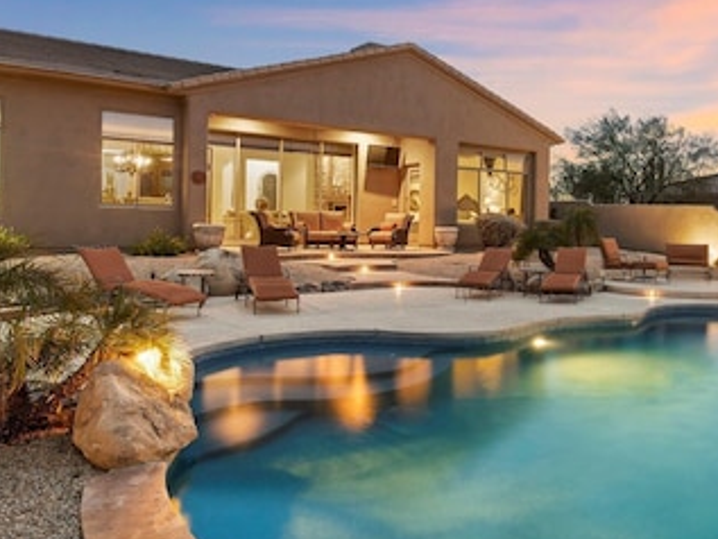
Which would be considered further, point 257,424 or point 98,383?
point 257,424

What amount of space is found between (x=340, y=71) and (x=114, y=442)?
15423 millimetres

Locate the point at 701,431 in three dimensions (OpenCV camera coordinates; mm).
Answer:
(3650, 1754, 6542)

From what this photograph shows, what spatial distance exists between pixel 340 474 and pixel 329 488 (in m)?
0.26

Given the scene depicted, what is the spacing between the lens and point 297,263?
51.2 feet

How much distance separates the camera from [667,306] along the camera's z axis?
38.7ft

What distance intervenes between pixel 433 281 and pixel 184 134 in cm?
769

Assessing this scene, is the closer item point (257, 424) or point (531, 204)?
point (257, 424)

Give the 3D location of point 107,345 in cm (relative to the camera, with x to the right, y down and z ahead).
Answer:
(-185, 56, 564)

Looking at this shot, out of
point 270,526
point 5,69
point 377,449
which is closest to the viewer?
point 270,526

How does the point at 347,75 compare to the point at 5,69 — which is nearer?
the point at 5,69

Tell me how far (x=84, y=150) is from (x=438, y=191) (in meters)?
9.53

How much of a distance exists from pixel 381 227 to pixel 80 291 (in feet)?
49.3

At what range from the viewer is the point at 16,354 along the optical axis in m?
5.21

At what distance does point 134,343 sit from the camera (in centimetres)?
574

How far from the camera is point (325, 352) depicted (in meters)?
9.19

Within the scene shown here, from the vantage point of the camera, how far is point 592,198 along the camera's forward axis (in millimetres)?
30880

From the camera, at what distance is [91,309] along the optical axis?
5.67 metres

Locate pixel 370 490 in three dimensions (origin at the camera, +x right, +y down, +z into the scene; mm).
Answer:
(140, 1767, 5522)

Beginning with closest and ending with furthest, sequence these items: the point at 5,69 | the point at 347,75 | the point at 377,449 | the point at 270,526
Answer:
the point at 270,526, the point at 377,449, the point at 5,69, the point at 347,75

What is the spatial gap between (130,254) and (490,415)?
11.3 m

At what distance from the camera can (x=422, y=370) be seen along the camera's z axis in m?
8.54

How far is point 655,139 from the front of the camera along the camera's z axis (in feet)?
97.4
